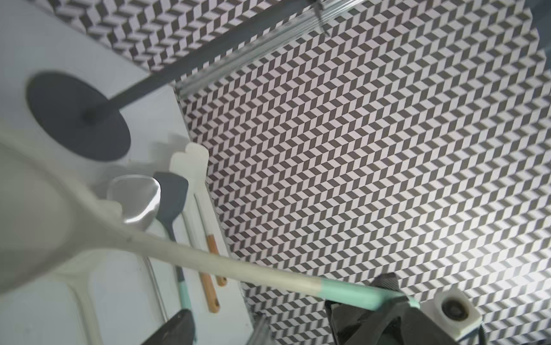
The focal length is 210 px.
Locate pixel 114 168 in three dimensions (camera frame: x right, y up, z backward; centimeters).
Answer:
(-29.5, 0.4, -41.2)

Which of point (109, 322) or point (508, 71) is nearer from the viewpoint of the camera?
point (109, 322)

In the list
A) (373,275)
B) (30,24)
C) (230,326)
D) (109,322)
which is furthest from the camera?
(373,275)

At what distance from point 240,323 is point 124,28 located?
693mm

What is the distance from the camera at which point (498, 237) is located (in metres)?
0.53

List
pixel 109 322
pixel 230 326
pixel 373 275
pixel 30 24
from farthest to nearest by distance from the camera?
pixel 373 275 > pixel 230 326 > pixel 30 24 > pixel 109 322

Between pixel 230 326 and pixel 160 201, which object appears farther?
pixel 230 326

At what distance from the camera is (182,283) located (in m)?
0.43

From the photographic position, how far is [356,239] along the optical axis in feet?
2.02

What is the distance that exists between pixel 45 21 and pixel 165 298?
0.49 meters

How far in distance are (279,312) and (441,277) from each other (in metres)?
0.49

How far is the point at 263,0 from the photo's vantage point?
53.3 cm

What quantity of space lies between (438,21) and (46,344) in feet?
3.10

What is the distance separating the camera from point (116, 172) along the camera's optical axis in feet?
1.35

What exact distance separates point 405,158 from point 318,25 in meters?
0.43

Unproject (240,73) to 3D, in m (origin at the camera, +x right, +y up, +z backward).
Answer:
(-0.104, 0.286, -0.699)

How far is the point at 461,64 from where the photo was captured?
55.6 cm

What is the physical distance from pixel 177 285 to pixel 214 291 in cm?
9.9

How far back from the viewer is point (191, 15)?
496mm

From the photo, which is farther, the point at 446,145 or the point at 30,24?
the point at 446,145

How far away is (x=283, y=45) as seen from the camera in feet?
2.18

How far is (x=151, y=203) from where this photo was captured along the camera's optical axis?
0.39 m

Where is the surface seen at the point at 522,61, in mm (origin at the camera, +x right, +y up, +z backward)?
(615, 261, -521)
